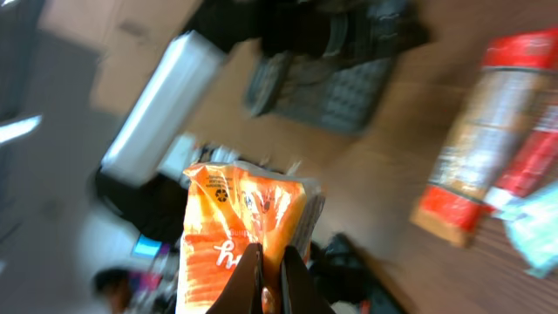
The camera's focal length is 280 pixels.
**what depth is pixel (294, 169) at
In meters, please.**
~1.00 m

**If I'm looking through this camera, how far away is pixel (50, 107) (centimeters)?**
~345 cm

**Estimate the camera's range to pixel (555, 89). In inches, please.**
~14 in

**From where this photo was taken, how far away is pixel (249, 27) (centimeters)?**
~31 cm

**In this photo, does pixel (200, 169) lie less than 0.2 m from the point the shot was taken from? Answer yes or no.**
Yes

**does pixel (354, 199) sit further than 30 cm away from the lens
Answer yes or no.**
Yes

